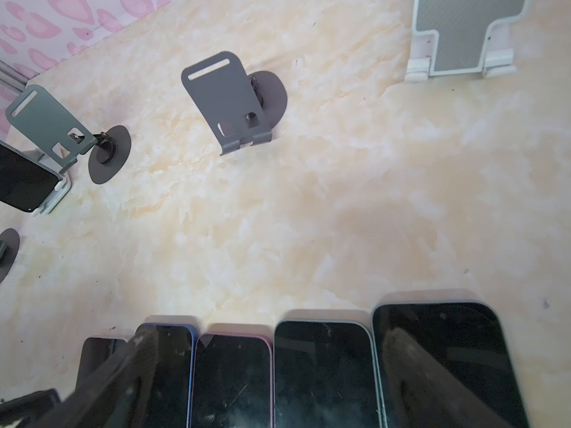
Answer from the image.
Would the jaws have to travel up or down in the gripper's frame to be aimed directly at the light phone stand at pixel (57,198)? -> Go down.
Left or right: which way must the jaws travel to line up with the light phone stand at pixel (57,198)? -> Pretty sure it's left.
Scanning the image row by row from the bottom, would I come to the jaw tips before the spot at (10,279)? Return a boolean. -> True.
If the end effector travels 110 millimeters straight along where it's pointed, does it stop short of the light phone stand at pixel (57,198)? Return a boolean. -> true
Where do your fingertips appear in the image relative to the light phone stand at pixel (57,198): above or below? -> The fingertips appear below the light phone stand at pixel (57,198) in the image.
